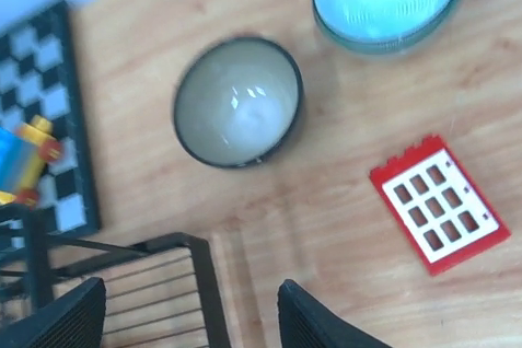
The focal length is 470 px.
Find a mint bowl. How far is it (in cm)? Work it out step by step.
Position in the image: (389, 0)
Edges: (314, 10), (451, 10)
Size in the image = 451 - 314 = 137 px
True size ~ 10.3 cm
Depth = focal length * true size / size in the image = 470 * 10.3 / 137 = 35.3 cm
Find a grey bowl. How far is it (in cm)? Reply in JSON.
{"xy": [238, 103], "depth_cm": 46.9}
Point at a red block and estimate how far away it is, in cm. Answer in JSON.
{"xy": [440, 201], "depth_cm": 36.9}
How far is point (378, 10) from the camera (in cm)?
39.0
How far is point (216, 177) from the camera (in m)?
0.492
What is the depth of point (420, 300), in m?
0.395
